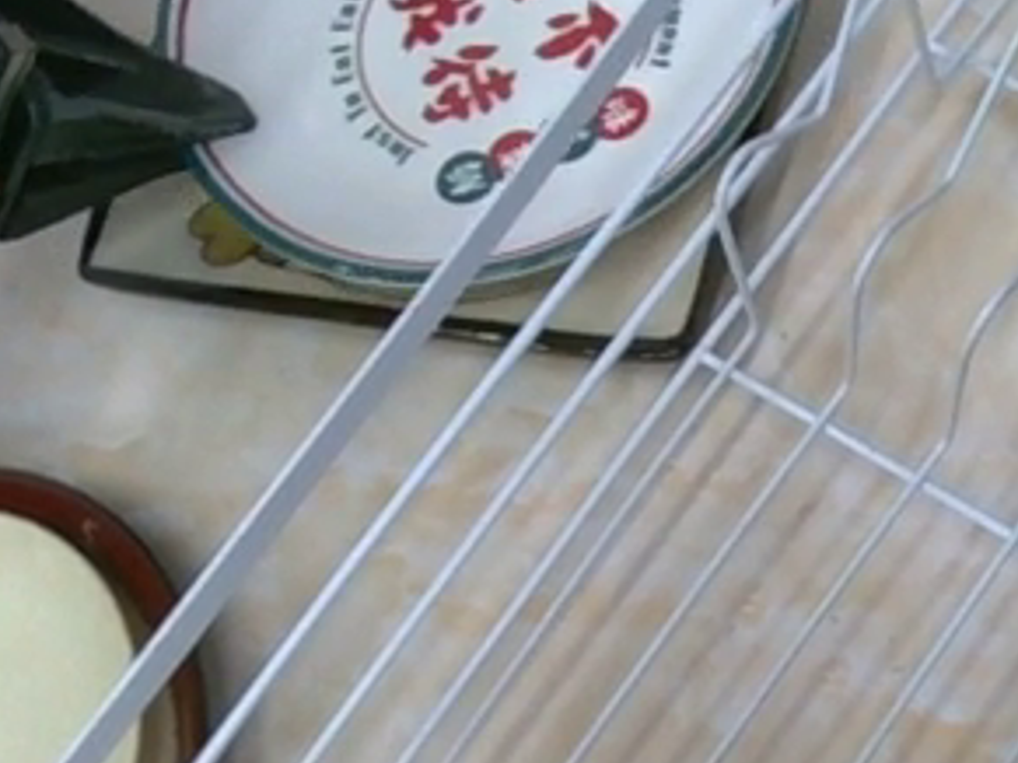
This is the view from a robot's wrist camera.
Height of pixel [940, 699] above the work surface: 0.0 centimetres
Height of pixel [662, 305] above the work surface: 2.1 centimetres
